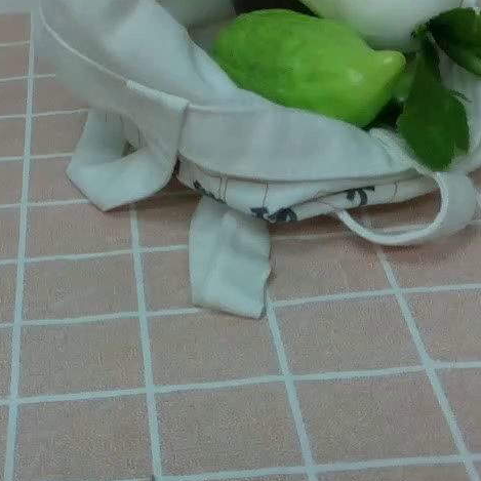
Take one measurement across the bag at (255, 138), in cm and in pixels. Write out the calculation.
Real size ≈ 17.6 cm
Edges: (34, 26), (443, 235)
Size in the image = √((443 - 34)² + (235 - 26)²) = 459 px
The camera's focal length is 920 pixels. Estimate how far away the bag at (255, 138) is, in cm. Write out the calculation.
Distance = focal length · real size / size in the image = 920 · 17.6 / 459 = 35.3 cm
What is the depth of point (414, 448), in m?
0.294
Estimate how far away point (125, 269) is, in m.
0.370
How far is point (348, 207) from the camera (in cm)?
35.6
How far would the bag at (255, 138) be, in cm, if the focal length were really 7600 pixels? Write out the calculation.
Distance = focal length · real size / size in the image = 7600 · 17.6 / 459 = 291.4 cm
